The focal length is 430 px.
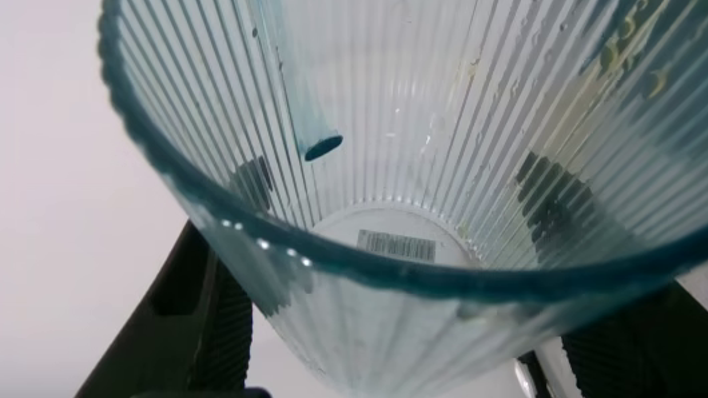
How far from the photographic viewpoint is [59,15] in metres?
0.33

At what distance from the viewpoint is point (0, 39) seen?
332 millimetres

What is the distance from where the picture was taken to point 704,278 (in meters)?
0.30

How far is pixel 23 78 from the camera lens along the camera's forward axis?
34.6cm
